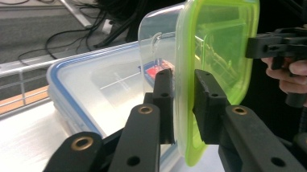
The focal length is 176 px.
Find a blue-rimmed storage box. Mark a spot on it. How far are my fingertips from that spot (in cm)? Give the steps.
Where the fingertips would meet: pixel (178, 81), depth ≈ 10.8 cm
Blue-rimmed storage box: pixel (76, 92), depth ≈ 14.0 cm
Ahead = object depth − fingertip depth = 14.0 − 10.8 = 3.2 cm
Right of the fingertips ≈ -8.1 cm
Down from the fingertips ≈ 0.7 cm
Total distance = √(ahead² + right² + down²) = √(3.2² + (-8.1)² + 0.7²) = 8.7 cm
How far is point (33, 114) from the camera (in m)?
0.18
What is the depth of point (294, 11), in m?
0.89
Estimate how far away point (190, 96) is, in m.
0.10
